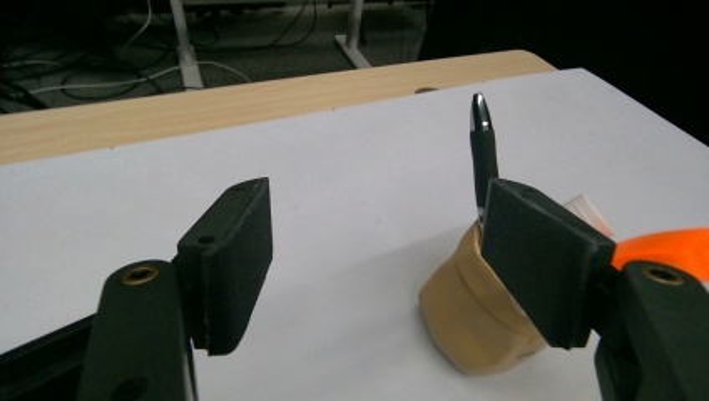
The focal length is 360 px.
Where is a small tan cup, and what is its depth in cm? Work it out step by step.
Pixel: (485, 336)
Opposite edges: (444, 263), (504, 368)
Size in pixels = sqrt((504 - 444)**2 + (368 - 263)**2) = 121 px
Physical size ~ 6.3 cm
Distance = focal length * physical size / size in pixels = 360 * 6.3 / 121 = 18.7 cm
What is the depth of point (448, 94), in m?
0.42
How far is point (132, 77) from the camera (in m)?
1.36
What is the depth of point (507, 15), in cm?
106.1
